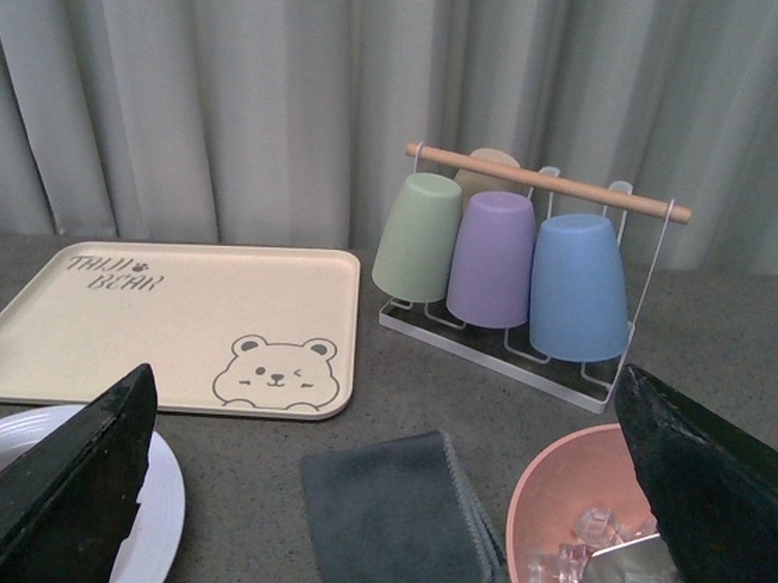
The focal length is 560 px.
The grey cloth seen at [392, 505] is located 34.1 cm from the end effector's fingertips.
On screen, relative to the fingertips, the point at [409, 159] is higher.
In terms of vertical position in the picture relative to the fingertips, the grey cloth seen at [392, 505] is further down.
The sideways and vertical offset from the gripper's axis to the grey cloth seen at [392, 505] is 3.7 cm right and 28.7 cm down.
